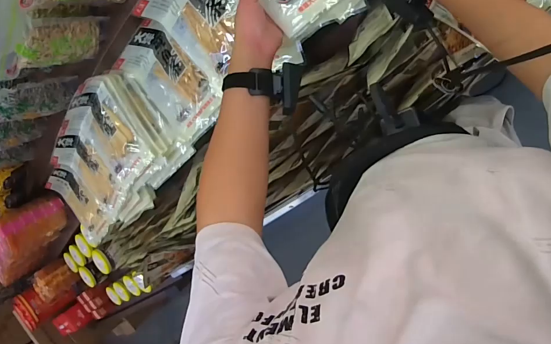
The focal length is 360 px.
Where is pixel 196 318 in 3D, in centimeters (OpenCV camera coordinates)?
(-7.4, 13.6, 30.6)

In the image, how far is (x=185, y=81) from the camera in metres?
0.737

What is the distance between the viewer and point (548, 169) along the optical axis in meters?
0.217

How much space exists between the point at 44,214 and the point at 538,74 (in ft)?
4.435

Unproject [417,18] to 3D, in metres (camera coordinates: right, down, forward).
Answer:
(0.162, -0.173, 0.358)

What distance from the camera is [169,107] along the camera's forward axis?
0.791 metres

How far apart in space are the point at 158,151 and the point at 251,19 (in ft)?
1.439

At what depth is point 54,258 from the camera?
1436mm

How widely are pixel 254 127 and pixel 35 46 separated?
0.467 metres

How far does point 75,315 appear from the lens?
64.02 inches

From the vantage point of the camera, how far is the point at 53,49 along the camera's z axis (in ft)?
1.842

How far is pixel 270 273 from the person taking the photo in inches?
13.92

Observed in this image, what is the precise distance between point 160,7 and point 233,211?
0.457 m

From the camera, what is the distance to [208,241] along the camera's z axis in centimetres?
37.8

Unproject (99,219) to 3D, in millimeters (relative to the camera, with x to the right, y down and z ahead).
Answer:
(-580, 175, 1076)

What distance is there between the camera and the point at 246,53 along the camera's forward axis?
1.476 feet

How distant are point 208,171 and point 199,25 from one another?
33.6cm
